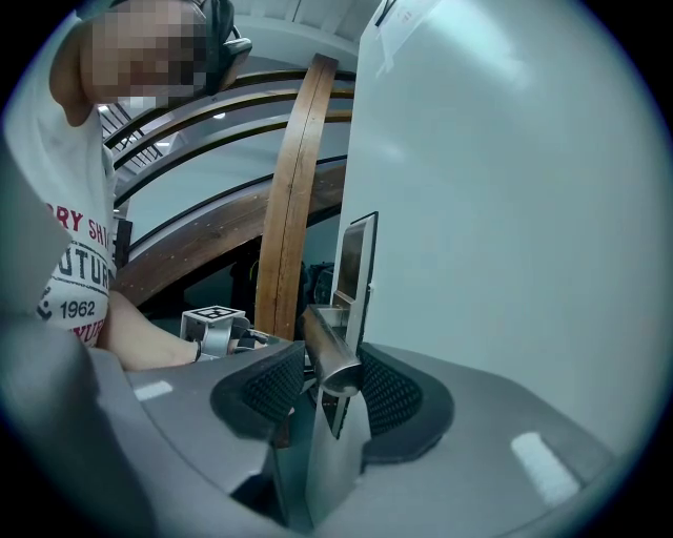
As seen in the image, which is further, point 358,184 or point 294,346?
point 358,184

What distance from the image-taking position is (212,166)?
4.806ft

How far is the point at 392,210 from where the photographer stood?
0.510ft

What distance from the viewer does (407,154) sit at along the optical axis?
13.7 cm

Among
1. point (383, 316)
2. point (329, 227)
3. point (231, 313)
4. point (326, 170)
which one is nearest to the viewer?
point (383, 316)

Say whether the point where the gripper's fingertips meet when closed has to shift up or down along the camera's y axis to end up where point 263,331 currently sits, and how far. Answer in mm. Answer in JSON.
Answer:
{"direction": "down", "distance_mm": 183}

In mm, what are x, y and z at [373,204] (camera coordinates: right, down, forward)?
(48, -80, 188)

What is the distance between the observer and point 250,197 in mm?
621

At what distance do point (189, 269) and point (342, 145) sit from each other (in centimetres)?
234.4

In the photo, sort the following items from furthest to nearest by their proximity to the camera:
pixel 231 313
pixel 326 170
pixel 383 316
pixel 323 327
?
pixel 326 170 > pixel 231 313 > pixel 383 316 > pixel 323 327

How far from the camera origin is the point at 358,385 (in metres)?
0.088

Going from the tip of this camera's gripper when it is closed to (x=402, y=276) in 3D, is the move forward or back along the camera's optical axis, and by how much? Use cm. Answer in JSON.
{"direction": "forward", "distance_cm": 2.9}

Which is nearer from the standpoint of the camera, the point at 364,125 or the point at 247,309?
the point at 364,125

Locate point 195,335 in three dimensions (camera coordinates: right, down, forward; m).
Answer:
(-0.178, 0.086, 0.154)

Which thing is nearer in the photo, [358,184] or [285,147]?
[358,184]

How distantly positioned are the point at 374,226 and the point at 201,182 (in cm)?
233.7

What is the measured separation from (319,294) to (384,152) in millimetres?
1076

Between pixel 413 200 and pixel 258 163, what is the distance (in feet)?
7.315

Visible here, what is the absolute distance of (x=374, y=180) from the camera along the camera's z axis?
7.52 inches

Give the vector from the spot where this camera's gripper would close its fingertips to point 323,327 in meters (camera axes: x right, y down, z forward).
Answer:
(-0.002, -0.006, 0.014)

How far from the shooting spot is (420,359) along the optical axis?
0.214 ft

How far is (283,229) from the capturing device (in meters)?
0.543

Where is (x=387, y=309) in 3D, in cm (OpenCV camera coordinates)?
(5.1, 4.1, 14.8)

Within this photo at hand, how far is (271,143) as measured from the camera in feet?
5.447

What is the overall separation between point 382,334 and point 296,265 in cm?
46.8

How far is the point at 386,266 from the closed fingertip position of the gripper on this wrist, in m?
0.095

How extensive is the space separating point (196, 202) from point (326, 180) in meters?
1.843
